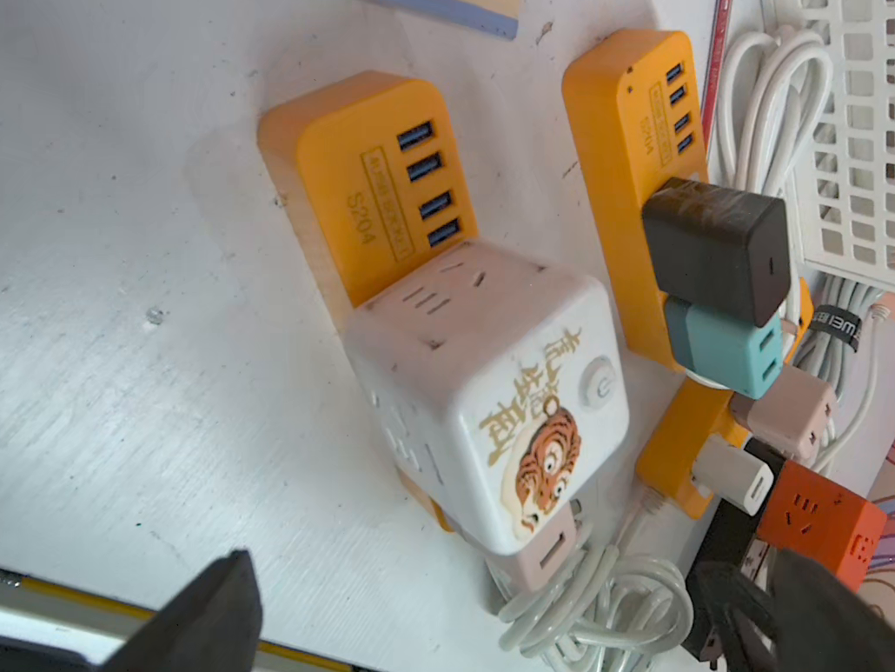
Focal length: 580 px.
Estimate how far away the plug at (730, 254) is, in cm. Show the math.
Real size ≈ 5.9 cm
Opposite edges: (645, 236), (790, 267)
Size in pixels = √((790 - 645)² + (267 - 236)²) = 148 px
Depth = focal length × real size / size in pixels = 580 × 5.9 / 148 = 23.1 cm
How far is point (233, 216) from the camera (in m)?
0.18
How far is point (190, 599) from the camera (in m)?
0.09
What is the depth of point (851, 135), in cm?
34.4
